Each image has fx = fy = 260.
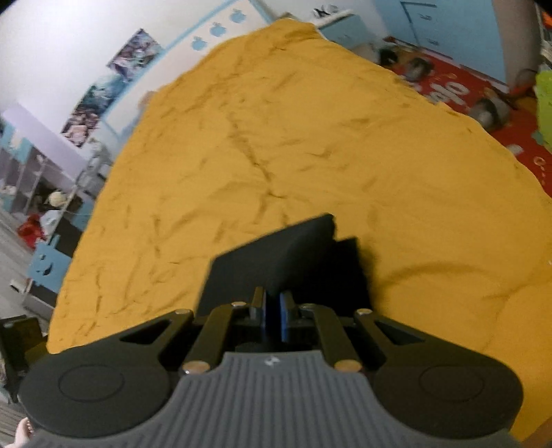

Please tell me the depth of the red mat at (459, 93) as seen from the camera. About 93.3 cm.
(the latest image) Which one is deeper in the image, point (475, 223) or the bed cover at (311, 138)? The bed cover at (311, 138), I'd say.
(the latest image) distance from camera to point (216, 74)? That's 117.5 cm.
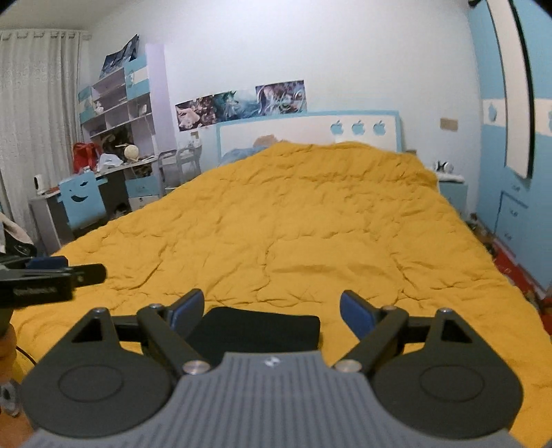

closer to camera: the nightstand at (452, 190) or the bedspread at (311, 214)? The bedspread, by the look of it.
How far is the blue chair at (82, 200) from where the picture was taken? 167.9 cm, roughly.
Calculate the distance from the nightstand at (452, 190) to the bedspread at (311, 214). It's about 122.8 cm.
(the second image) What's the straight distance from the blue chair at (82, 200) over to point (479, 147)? Looks like 337.1 cm.
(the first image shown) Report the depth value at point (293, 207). Roughly 38.5 cm from the viewpoint.
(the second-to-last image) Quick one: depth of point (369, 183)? 31.8 cm.
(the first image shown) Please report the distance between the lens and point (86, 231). Estimated at 107.2 cm.
